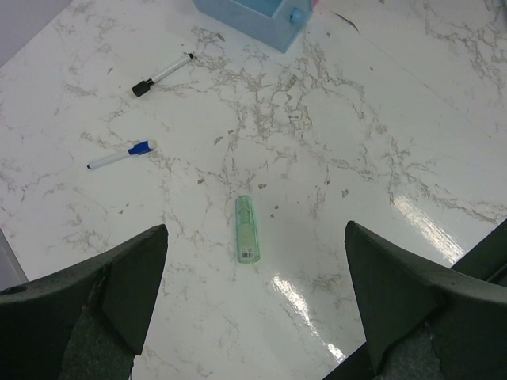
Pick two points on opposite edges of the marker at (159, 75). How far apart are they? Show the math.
Actual size: about 10.4 cm
Edge pixels: (134, 93), (192, 54)
Apparent size = sqrt((192 - 134)^2 + (93 - 54)^2) = 70 px
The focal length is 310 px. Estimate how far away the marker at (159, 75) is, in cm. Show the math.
Distance from the camera = focal length * actual size / apparent size = 310 * 10.4 / 70 = 46.1 cm
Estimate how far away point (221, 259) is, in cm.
39.8
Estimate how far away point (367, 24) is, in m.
0.418
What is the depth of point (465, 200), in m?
0.353
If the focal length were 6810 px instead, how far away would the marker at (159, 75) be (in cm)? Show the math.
Distance from the camera = focal length * actual size / apparent size = 6810 * 10.4 / 70 = 1011.8 cm
